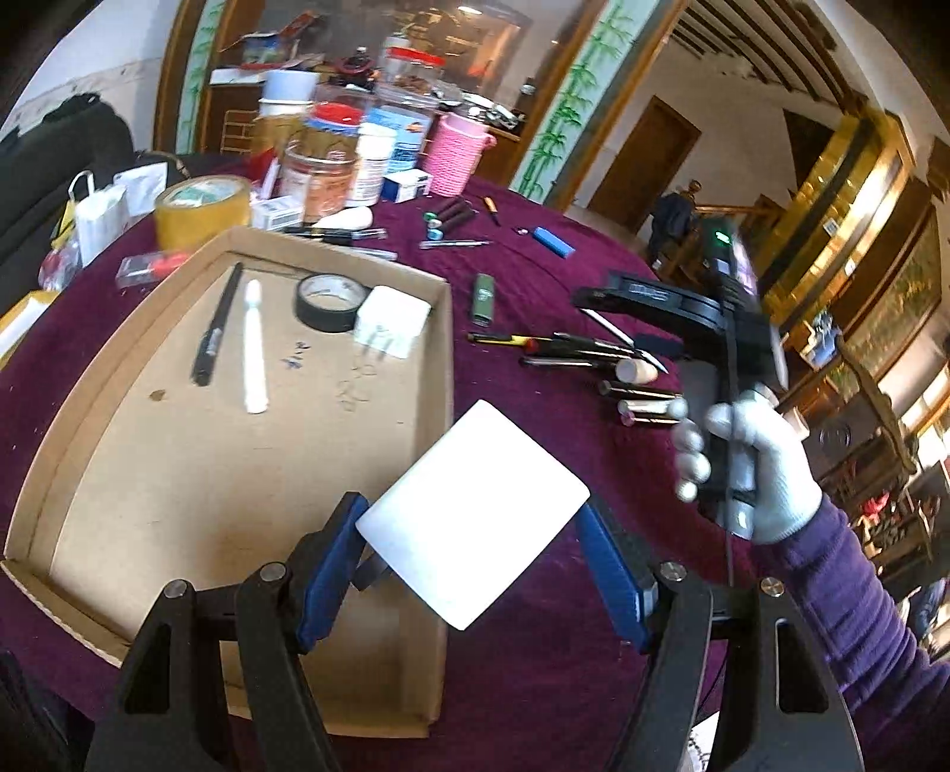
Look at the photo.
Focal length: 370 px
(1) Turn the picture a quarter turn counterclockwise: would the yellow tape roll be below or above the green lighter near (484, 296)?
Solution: Below
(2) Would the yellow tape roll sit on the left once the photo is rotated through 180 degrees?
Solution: No
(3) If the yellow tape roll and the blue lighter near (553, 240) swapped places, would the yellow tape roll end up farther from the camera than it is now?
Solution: Yes
